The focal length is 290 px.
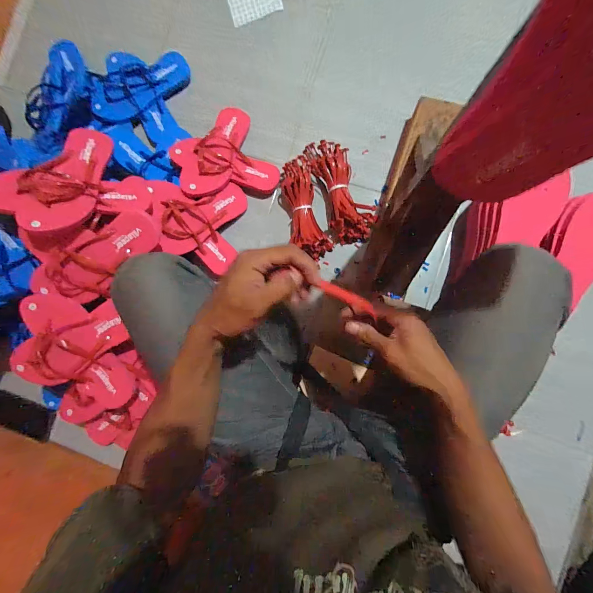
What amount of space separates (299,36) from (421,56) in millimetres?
252

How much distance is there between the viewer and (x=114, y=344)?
545 millimetres

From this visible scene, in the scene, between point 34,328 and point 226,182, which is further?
point 226,182

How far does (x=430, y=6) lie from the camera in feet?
1.768

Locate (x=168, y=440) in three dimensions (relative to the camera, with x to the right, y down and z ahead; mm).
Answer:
(-118, 132, 269)

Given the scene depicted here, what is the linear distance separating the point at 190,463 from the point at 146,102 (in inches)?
30.98

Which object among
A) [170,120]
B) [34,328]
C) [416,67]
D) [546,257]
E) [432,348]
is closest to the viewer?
[432,348]

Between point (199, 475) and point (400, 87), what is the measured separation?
776 millimetres

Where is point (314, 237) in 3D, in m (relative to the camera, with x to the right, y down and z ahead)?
(0.038, -0.122, 0.608)

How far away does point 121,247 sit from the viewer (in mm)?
511

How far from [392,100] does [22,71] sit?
37.39 inches

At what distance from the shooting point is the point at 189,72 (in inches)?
28.20

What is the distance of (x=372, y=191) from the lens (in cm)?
65.3

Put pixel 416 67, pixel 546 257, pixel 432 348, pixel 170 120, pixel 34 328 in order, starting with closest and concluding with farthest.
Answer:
pixel 432 348, pixel 546 257, pixel 34 328, pixel 416 67, pixel 170 120

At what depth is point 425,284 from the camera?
633mm

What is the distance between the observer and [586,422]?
1.925 ft

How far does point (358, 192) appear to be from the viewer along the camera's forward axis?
2.166ft

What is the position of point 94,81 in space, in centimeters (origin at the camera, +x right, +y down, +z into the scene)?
(-46.5, -49.5, 67.4)

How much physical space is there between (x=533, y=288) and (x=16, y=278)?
86.0 cm

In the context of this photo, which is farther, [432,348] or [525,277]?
[525,277]

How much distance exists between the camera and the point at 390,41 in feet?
1.931

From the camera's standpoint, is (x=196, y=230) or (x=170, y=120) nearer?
(x=196, y=230)

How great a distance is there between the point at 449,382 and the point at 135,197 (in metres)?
0.595
